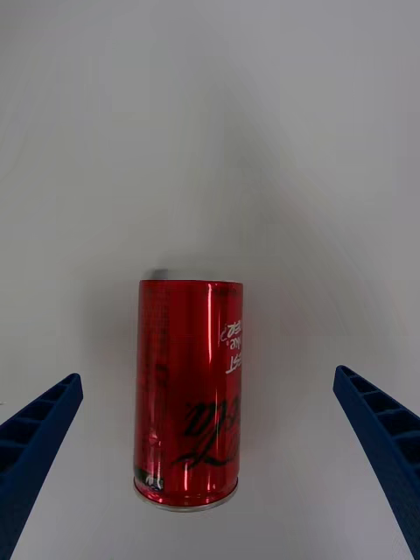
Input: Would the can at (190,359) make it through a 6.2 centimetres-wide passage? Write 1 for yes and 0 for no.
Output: 1
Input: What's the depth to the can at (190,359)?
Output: roughly 14.9 centimetres
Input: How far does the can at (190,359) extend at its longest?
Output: roughly 9.9 centimetres
